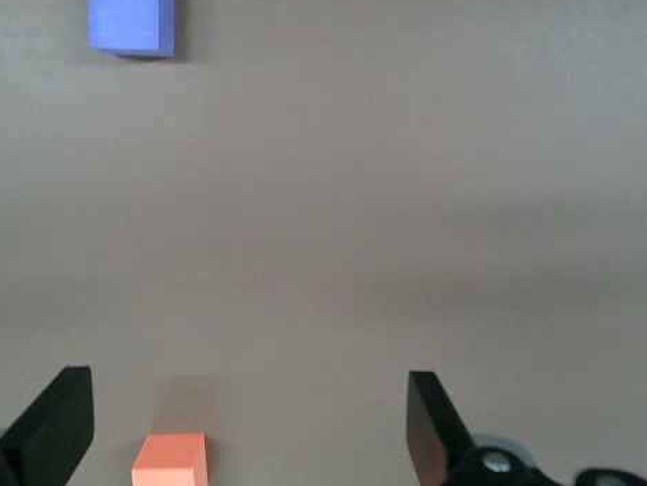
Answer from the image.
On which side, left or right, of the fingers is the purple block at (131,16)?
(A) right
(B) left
B
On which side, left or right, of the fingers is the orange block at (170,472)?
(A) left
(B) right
A
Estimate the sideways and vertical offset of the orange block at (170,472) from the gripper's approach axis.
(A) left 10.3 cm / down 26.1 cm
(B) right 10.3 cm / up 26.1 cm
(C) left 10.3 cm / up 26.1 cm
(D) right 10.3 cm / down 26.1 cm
A
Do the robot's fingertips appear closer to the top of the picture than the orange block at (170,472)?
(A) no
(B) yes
B
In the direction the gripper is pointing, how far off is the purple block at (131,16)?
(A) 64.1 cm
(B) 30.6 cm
B
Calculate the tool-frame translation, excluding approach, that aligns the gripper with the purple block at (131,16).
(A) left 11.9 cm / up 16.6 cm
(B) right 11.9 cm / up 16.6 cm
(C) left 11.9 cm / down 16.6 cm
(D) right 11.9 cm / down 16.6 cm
A
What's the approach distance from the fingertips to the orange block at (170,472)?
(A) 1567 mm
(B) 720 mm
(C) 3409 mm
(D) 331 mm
D
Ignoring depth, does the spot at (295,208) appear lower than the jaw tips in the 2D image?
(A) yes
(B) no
B
